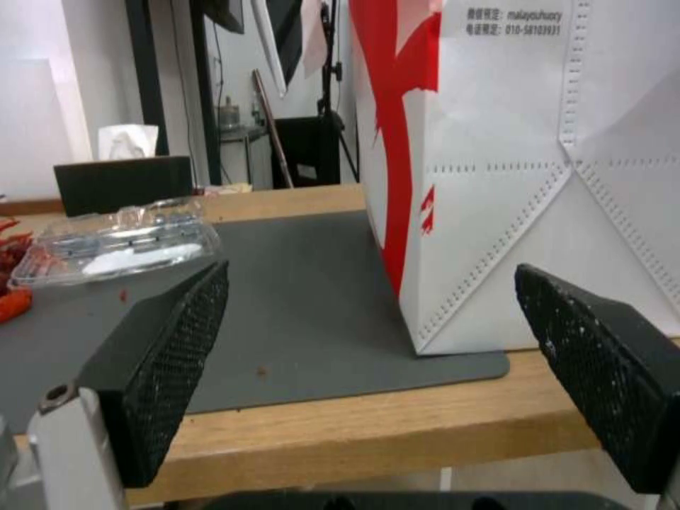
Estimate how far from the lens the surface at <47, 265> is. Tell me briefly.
Close to 39.2 centimeters.
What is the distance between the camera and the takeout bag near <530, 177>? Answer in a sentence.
That's 19.9 centimeters.
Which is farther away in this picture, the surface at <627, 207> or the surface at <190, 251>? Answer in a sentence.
It would be the surface at <190, 251>.
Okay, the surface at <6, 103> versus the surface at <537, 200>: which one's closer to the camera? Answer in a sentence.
The surface at <537, 200> is closest.
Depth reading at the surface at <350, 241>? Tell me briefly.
About 45.7 centimeters.
